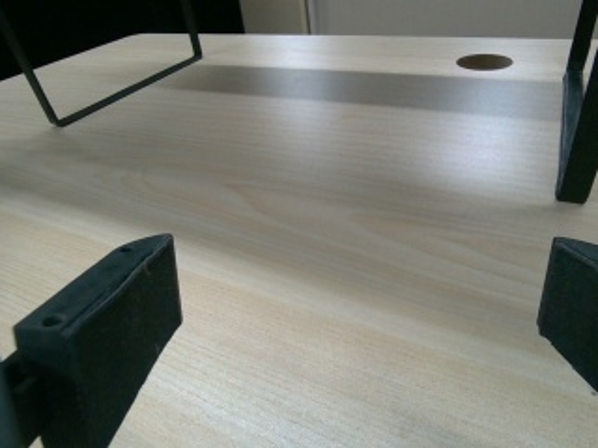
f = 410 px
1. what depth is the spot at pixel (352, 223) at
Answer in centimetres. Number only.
26.7
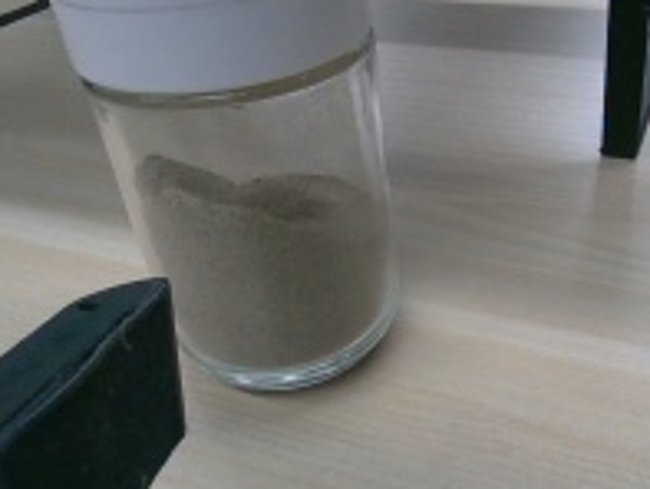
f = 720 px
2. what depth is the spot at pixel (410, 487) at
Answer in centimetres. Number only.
19.1
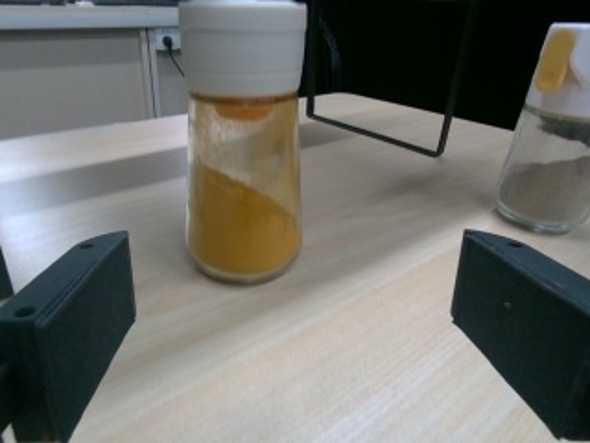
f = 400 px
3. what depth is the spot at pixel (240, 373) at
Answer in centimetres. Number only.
18.3
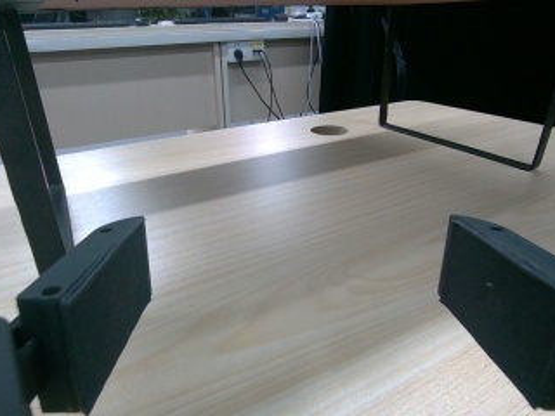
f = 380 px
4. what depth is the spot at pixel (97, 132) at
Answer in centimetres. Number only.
131.5
